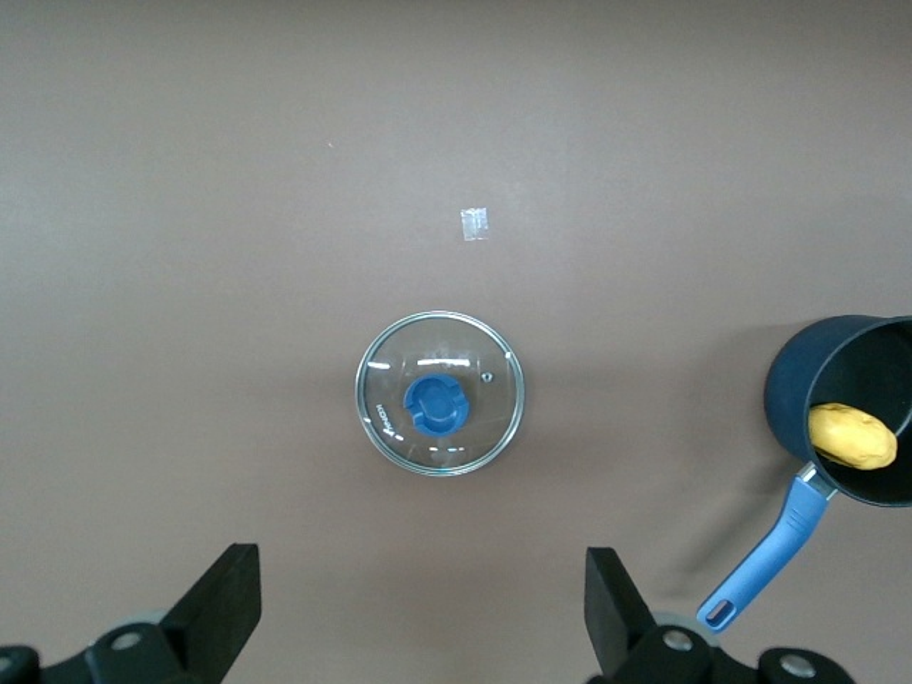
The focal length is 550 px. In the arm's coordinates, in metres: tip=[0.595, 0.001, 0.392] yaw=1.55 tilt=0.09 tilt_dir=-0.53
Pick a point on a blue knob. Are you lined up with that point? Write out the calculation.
Blue knob: at (435, 402)
Where the gripper would land: (468, 343)
Gap right in the image: about -0.029 m
Gap up in the image: about -0.048 m
Image right, in the arm's axes = (cos(yaw), sin(yaw)) = (cos(1.55), sin(1.55)) = (0.021, 1.000)
Image up, in the arm's axes = (-sin(yaw), cos(yaw)) = (-1.000, 0.021)
Move = gap right * image right + gap up * image up = -0.029 * (0.021, 1.000) + (-0.048) * (-1.000, 0.021) = (0.047, -0.030) m
New position = tip + move = (0.595, 0.001) + (0.047, -0.030) = (0.642, -0.029) m
Length of the move = sqrt(0.047^2 + (-0.030)^2) = 0.056 m
Lined up (within 0.02 m)? 0.056 >= 0.02, so no
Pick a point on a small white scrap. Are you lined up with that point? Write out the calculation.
Small white scrap: at (473, 217)
Where the gripper would land: (468, 343)
Gap right in the image: about 0.007 m
Gap up in the image: about 0.124 m
Image right, in the arm's axes = (cos(yaw), sin(yaw)) = (cos(1.55), sin(1.55)) = (0.021, 1.000)
Image up, in the arm's axes = (-sin(yaw), cos(yaw)) = (-1.000, 0.021)
Move = gap right * image right + gap up * image up = 0.007 * (0.021, 1.000) + 0.124 * (-1.000, 0.021) = (-0.124, 0.010) m
New position = tip + move = (0.595, 0.001) + (-0.124, 0.010) = (0.471, 0.011) m
Length of the move = sqrt((-0.124)^2 + 0.010^2) = 0.124 m
Lined up (within 0.02 m)? 0.124 >= 0.02, so no
